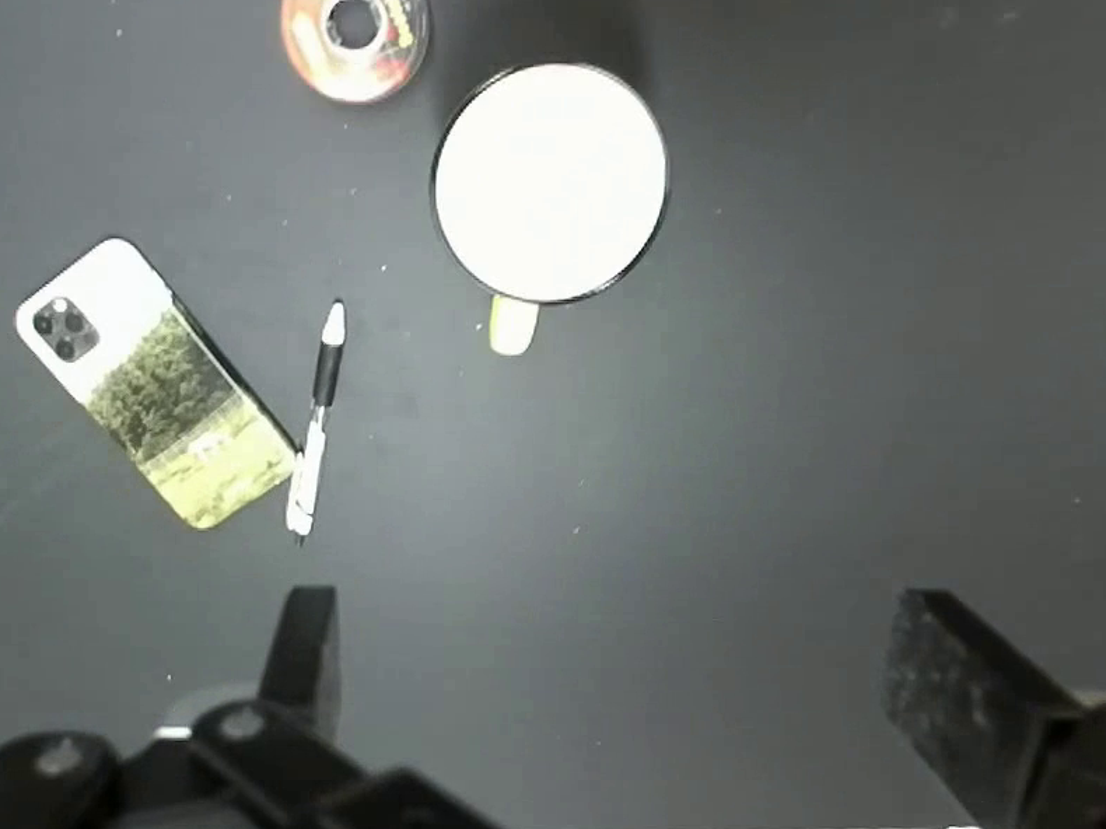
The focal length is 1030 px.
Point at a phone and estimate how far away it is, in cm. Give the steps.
Location: (156, 381)
Edge pixels: (62, 272), (248, 503)
Span in pixels = √((248 - 62)² + (503 - 272)²) = 297 px
True span ≈ 15.0 cm
Depth = focal length · true span / span in pixels = 1030 · 15.0 / 297 = 52.0 cm
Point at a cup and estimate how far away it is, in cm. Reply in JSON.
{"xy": [552, 186], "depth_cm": 41.2}
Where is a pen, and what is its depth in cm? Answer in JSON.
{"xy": [325, 374], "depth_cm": 53.1}
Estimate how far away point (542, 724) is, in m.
0.634
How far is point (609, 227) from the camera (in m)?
0.419
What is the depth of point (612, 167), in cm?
41.0
